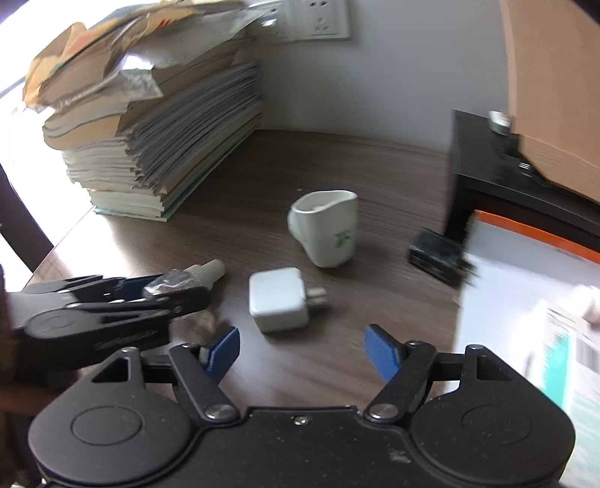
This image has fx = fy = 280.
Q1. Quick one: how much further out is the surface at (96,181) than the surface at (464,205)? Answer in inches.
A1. That's about 4 in.

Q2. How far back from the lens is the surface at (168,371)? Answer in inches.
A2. Approximately 3 in.

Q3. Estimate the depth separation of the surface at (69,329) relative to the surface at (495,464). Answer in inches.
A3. Roughly 3 in farther from the camera.

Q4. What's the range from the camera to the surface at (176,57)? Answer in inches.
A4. Depth: 8 in.

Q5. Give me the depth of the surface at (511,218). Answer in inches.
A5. Looks like 7 in.

